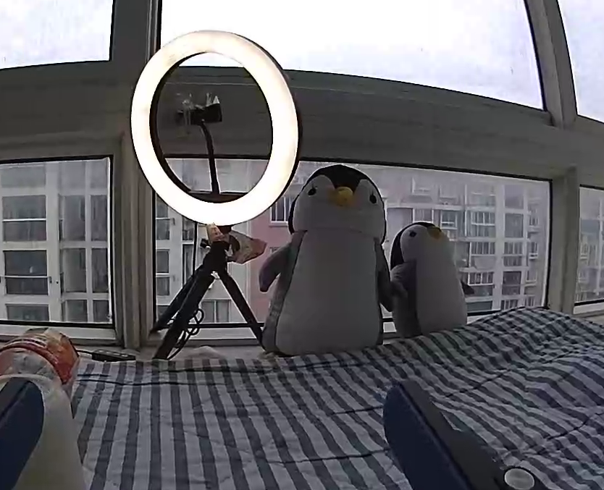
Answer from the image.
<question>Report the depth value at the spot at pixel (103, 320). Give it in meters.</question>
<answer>I'd say 0.707 m.</answer>
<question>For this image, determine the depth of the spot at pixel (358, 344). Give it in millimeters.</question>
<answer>Looks like 643 mm.</answer>
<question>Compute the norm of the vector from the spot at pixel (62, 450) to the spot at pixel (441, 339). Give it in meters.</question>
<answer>Best guess: 0.538 m.</answer>
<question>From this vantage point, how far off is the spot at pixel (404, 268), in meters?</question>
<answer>Roughly 0.725 m.</answer>
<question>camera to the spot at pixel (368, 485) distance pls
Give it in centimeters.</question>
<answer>I'd say 29.9 cm.</answer>
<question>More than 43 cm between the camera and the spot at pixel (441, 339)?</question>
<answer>Yes</answer>
